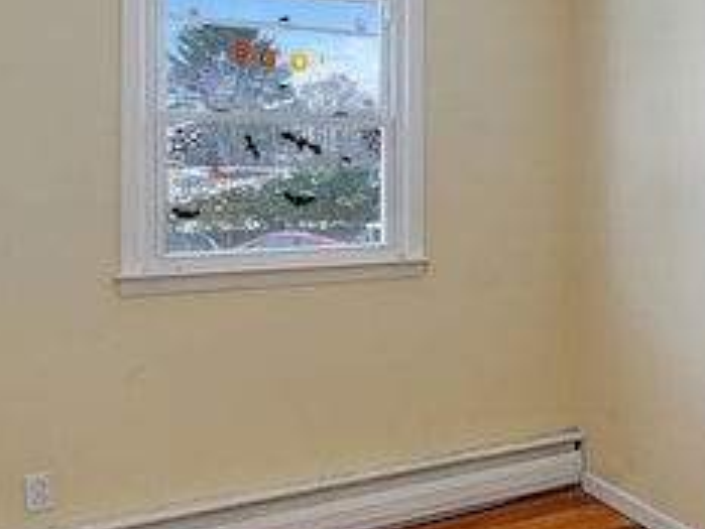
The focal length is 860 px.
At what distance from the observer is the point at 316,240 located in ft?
10.8

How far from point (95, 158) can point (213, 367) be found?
2.57ft

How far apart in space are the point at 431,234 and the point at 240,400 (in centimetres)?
91

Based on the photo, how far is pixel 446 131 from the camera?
333cm

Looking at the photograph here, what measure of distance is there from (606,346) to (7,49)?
231 cm

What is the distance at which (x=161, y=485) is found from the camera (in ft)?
10.2

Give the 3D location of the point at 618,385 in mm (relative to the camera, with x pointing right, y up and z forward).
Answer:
(1062, -483, 3293)

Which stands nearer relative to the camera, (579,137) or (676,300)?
(676,300)

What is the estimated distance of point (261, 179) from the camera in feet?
10.5

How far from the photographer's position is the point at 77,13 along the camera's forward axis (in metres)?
2.90

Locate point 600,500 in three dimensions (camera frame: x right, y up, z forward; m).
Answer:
(1.02, -0.96, 3.42)

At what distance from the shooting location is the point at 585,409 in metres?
3.53

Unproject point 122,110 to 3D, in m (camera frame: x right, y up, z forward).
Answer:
(-0.70, 0.50, 2.96)

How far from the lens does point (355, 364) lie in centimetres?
329

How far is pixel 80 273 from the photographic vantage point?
2.98 m

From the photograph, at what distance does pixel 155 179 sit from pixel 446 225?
3.46ft

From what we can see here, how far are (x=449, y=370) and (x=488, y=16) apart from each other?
1.42m

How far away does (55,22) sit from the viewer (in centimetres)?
288

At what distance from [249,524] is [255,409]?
39cm
